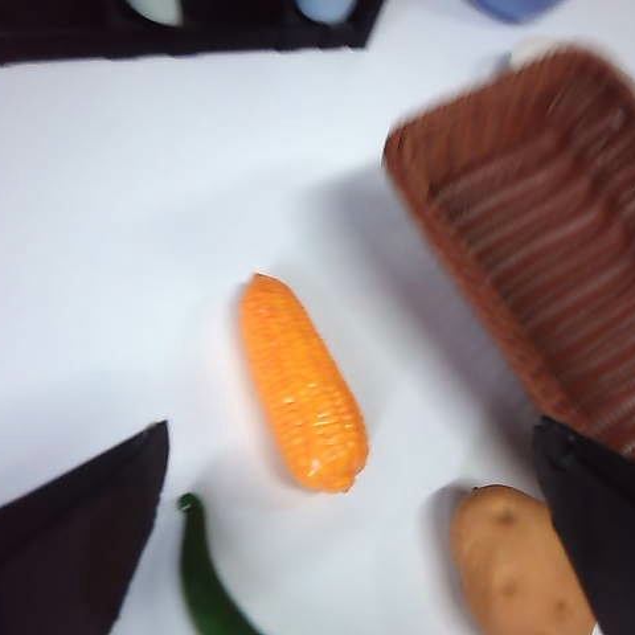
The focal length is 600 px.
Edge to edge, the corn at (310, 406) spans 4 centimetres.
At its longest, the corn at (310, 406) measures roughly 14 centimetres.
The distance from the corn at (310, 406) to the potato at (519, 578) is 13 centimetres.
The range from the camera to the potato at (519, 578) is 29 centimetres.
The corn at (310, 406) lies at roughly 31 centimetres from the camera.
